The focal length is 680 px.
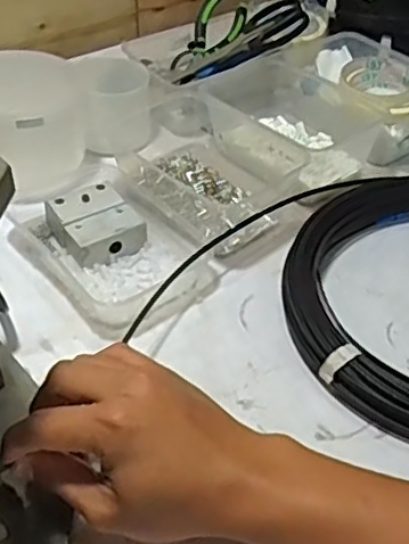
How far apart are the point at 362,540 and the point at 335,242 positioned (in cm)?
30.8

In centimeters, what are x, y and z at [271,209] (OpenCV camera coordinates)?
(6.4, -5.9, 63.9)

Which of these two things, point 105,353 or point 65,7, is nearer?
point 105,353

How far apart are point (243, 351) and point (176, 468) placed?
0.19 metres

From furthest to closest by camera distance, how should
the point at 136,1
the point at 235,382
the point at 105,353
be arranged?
the point at 136,1, the point at 235,382, the point at 105,353

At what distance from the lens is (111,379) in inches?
14.52

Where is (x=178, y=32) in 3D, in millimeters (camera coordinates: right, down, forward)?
(-30, -278, 779)

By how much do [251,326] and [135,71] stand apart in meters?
0.32

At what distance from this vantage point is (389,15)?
0.83 meters

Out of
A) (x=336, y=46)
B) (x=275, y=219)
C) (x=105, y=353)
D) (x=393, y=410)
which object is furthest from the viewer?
(x=336, y=46)

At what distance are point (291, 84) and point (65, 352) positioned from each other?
42.2 cm

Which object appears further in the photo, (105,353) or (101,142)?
(101,142)

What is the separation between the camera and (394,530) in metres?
0.34

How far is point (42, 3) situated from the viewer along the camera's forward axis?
941mm

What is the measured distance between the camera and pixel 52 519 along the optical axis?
1.329 feet

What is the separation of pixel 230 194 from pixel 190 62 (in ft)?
0.69

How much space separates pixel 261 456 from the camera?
14.38 inches

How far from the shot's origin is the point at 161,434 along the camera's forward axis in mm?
349

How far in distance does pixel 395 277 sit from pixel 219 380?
191 mm

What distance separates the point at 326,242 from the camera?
58.4cm

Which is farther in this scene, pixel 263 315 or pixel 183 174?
pixel 183 174

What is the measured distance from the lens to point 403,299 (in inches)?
22.23

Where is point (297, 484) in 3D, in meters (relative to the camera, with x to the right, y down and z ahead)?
(0.048, 0.109, 0.354)
